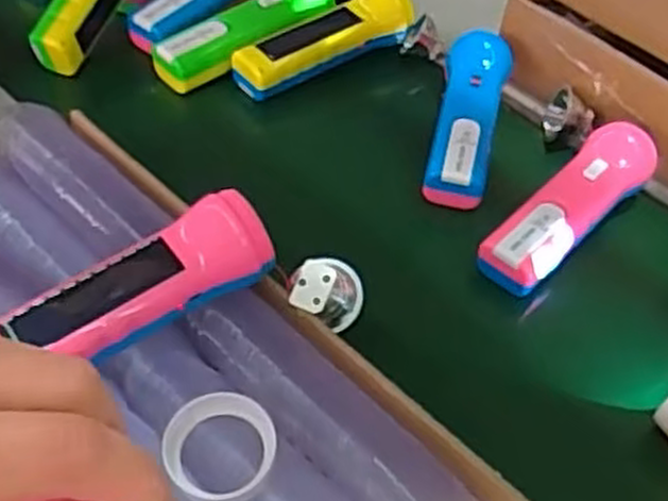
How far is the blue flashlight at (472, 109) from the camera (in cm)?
62.9
